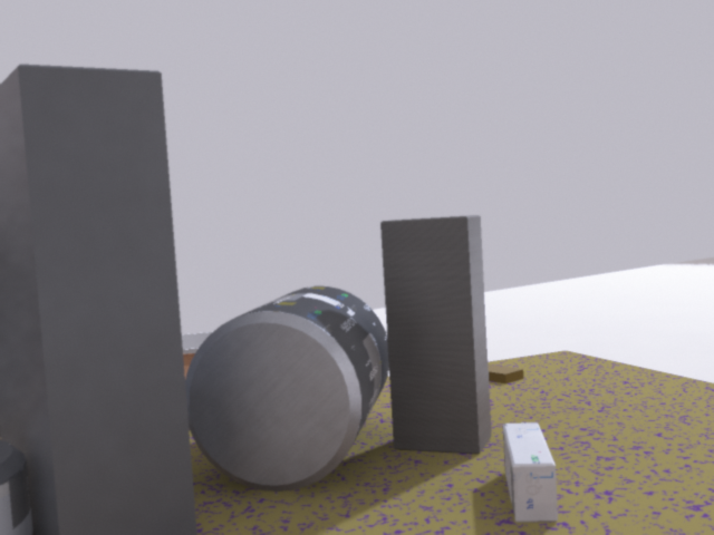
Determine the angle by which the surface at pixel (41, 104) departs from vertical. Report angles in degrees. 0
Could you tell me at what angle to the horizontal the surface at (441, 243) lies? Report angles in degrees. 90
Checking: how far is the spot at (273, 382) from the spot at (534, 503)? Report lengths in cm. 11
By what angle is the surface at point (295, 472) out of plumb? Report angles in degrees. 0
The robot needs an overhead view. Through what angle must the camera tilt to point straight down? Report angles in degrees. 86
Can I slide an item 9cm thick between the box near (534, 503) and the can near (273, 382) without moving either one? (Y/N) N.
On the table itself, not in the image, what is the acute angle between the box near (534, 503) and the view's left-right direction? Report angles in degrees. 83
